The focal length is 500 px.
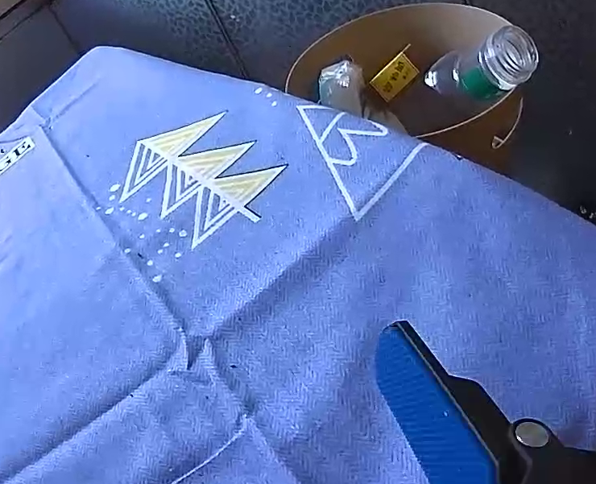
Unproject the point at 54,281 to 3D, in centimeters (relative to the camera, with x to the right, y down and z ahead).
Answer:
(-15.4, 2.8, 29.1)

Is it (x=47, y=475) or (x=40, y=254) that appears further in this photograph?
(x=40, y=254)

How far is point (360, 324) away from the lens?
215 mm

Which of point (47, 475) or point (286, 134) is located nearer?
point (47, 475)

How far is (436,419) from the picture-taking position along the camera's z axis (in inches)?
3.74

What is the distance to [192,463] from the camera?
0.194 metres

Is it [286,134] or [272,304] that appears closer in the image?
[272,304]

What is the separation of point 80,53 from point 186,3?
0.333 metres

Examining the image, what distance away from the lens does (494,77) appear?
1.054 ft

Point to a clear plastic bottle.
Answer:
(482, 64)

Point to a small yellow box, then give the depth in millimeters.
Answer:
(391, 74), 378 millimeters

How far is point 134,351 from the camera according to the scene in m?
0.240

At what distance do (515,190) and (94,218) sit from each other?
0.263 metres

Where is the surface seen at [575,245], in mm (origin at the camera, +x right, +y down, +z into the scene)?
(129, 4, 203)

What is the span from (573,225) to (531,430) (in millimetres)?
159

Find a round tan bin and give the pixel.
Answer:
[482, 141]

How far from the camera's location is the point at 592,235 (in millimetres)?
202

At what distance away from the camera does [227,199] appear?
0.290 meters

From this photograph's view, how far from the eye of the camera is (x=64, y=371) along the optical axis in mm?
243

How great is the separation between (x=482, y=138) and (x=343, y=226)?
0.150m
